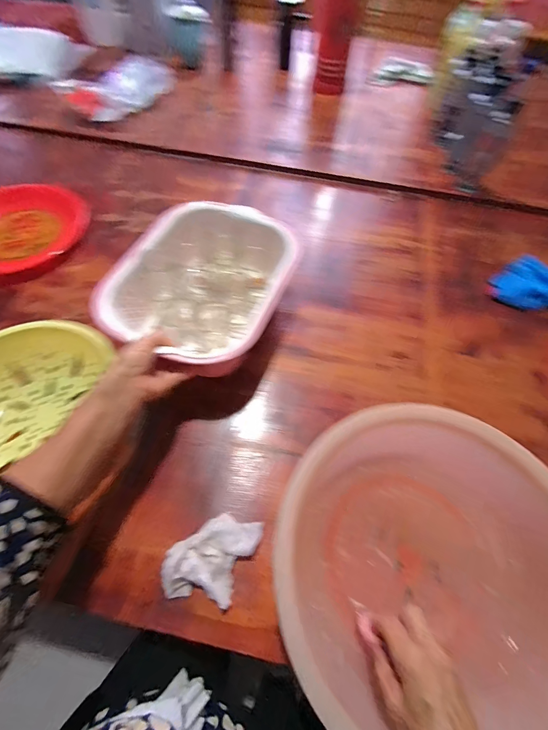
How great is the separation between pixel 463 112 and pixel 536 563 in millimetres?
923

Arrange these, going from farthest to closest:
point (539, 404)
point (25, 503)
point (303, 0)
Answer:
1. point (303, 0)
2. point (539, 404)
3. point (25, 503)

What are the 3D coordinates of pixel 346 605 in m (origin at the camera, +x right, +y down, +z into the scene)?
(0.085, 0.280, 0.372)

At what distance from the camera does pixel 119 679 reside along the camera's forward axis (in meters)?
0.433

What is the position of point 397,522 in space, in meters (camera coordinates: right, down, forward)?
(0.163, 0.208, 0.421)

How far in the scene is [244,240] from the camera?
20.40 inches

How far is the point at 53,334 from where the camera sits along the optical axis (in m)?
0.496

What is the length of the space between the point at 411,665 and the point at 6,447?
22.00 inches

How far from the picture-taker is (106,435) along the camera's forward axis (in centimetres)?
33.8

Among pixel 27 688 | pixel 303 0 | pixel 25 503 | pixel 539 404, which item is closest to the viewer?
pixel 25 503

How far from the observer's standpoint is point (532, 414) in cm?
49.8

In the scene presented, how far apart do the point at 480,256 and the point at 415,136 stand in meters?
0.438

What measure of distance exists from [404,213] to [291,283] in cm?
34.0

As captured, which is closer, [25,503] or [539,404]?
[25,503]

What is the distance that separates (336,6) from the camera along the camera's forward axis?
0.920 meters

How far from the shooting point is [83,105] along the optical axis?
0.824 meters

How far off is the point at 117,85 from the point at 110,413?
0.987 metres

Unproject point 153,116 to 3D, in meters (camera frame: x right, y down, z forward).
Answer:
(-0.335, -0.690, 0.885)

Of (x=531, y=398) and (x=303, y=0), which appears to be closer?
(x=531, y=398)

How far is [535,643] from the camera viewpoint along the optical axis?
0.333 metres

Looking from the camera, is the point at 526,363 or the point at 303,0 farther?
the point at 303,0

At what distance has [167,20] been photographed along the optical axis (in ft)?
3.305

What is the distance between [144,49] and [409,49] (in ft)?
2.971
